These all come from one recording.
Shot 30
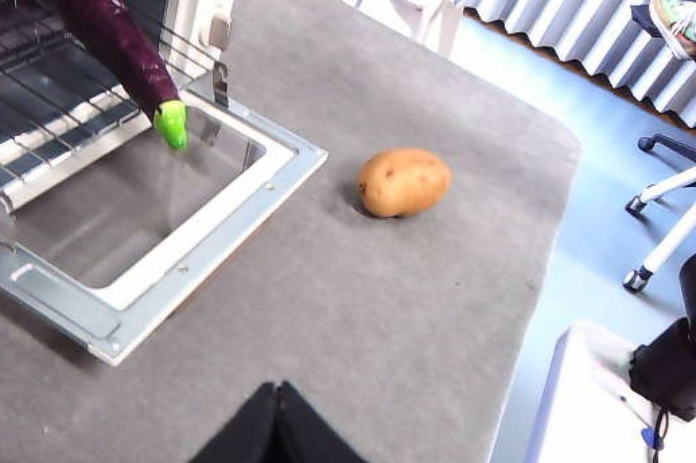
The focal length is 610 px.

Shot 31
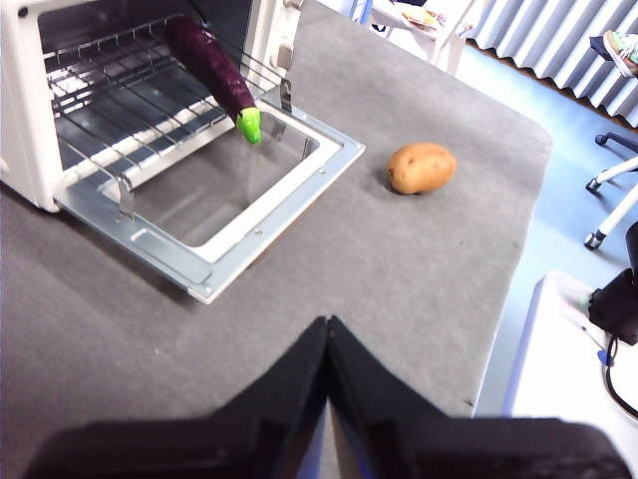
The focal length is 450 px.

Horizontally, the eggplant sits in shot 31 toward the left.
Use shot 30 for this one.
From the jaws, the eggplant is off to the left as seen in the photo.
